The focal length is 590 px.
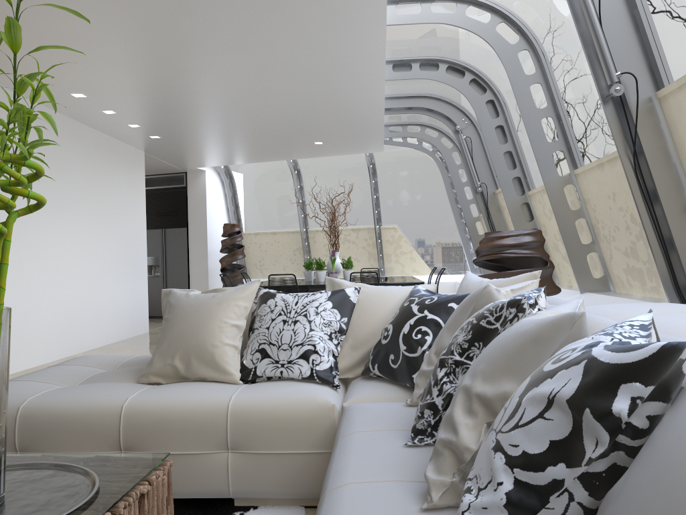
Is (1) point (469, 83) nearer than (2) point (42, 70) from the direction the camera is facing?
No

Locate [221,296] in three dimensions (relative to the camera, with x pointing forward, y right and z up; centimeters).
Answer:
(299, -61, -20)

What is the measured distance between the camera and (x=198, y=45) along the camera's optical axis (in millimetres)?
5017

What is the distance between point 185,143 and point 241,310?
260 inches

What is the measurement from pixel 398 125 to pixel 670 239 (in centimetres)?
663

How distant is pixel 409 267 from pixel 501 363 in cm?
1052

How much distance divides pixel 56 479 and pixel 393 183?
1013 cm

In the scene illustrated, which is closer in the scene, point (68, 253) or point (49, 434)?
point (49, 434)

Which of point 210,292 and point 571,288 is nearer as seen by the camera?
point 210,292

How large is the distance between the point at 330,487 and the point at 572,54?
3.88 metres

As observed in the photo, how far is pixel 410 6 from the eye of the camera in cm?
518

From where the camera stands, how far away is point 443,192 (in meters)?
11.3

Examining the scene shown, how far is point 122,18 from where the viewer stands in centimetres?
443

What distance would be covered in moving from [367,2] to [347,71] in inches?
60.9

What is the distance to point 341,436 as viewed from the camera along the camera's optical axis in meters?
1.98

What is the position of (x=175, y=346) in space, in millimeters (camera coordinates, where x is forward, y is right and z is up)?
(2881, -814, -431)

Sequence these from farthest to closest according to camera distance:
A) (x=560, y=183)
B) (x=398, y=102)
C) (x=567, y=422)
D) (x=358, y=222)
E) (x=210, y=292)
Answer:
(x=358, y=222) > (x=398, y=102) > (x=560, y=183) > (x=210, y=292) > (x=567, y=422)

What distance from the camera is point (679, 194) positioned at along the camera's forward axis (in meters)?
3.29

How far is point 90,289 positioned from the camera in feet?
25.3

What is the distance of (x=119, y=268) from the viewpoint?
8561 mm

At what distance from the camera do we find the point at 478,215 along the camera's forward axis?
953 cm

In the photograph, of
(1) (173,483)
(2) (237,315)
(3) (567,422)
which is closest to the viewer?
(3) (567,422)

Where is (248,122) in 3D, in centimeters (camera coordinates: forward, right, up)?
(778, -123, 177)
